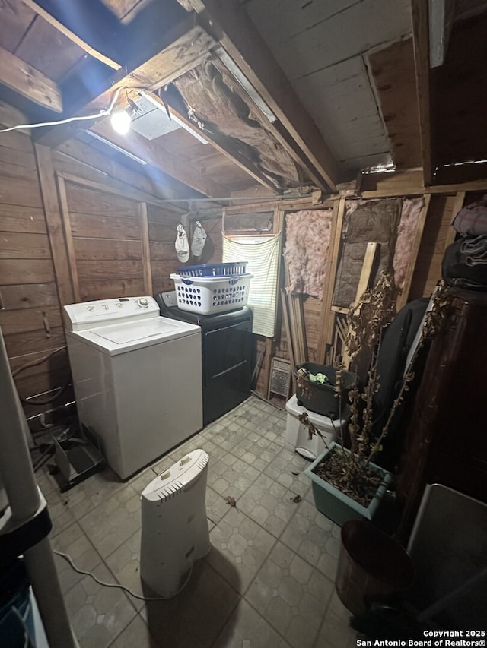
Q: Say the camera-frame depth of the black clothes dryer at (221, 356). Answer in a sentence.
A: The black clothes dryer at (221, 356) is at a depth of 2.28 metres.
